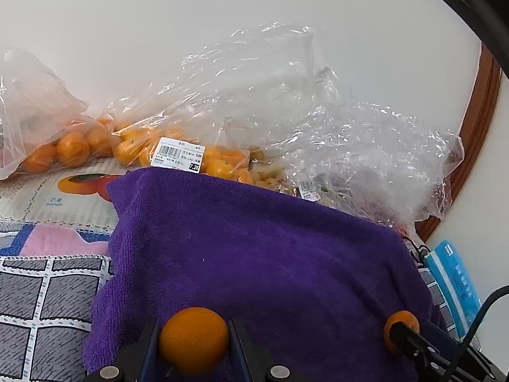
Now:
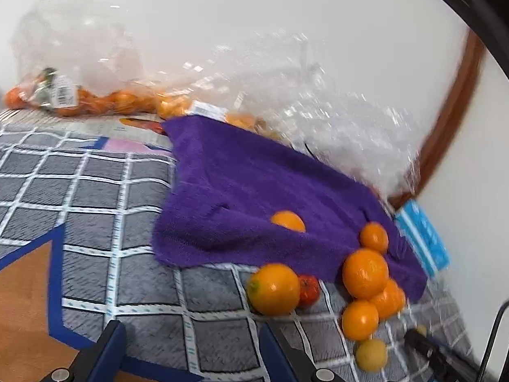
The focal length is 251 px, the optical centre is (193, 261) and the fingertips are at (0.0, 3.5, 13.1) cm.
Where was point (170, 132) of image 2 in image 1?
[116, 201]
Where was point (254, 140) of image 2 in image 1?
[239, 195]
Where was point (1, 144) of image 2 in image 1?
out of view
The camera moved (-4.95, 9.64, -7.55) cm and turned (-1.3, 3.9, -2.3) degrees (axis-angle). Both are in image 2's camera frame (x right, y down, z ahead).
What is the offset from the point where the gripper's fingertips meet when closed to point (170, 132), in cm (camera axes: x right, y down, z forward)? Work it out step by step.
In image 1: (116, 201)
Lens distortion: large, but it has little effect on this depth
With the camera's turn undone = (116, 201) rotated by (1.3, -3.9, 2.3) degrees = (99, 190)
Parallax in x = 99 - 170 = -71 px
Pixels from centre = 99 - 193 = -94 px
Depth = (focal length * move right - pixels from centre * move ahead) / parallax = (251 * (-4.95) - (-94) * (-7.55)) / (-71) = (-1242.45 - 709.7) / (-71) = -1952.15 / (-71) = 27.5 cm
Right of the camera ≈ -2.9 cm
Down from the camera ≈ -15.6 cm
Offset = (right, down, depth) - fingertips = (-2.9, -15.6, 27.5) - (0.0, 3.5, 13.1) = (-2.9, -19.1, 14.4) cm
Between the fingers? no
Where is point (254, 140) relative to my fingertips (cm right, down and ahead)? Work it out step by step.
In image 1: (239, 195)
Lens distortion: too large to triangulate
Estimated depth ≈ 29.8 cm
Right of the camera ≈ 8.0 cm
Down from the camera ≈ -15.9 cm
Offset = (right, down, depth) - fingertips = (8.0, -15.9, 29.8) - (0.0, 3.5, 13.1) = (8.0, -19.4, 16.7) cm
Between the fingers? no
